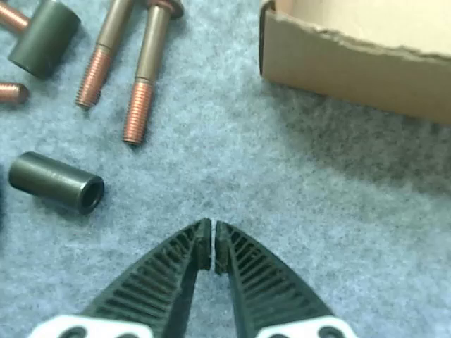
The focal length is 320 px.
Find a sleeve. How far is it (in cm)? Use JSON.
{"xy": [57, 183], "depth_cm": 13.0}
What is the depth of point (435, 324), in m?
0.127
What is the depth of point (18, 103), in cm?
15.1
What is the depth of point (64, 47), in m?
0.151
